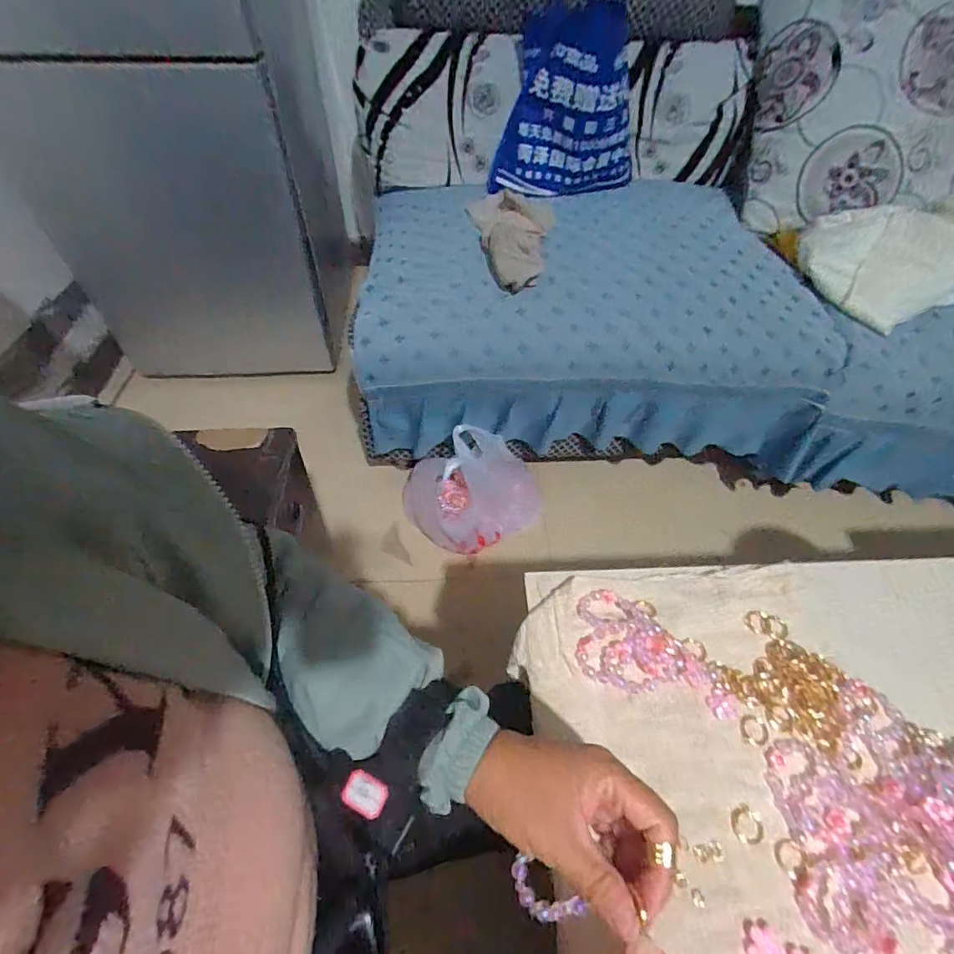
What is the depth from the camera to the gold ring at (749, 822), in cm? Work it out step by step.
Opposite edges: (747, 805), (747, 844)
Actual size parallel to the image plane: about 3.0 cm
Apparent size = 844 - 805 = 39 px
Focal length: about 500 px
Depth = focal length * actual size / apparent size = 500 * 3.0 / 39 = 38.5 cm
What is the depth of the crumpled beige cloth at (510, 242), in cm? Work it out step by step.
Opposite edges: (498, 192), (534, 284)
Actual size parallel to the image plane: about 19.1 cm
Apparent size = sqrt((534 - 498)^2 + (284 - 192)^2) = 99 px
Depth = focal length * actual size / apparent size = 500 * 19.1 / 99 = 96.5 cm
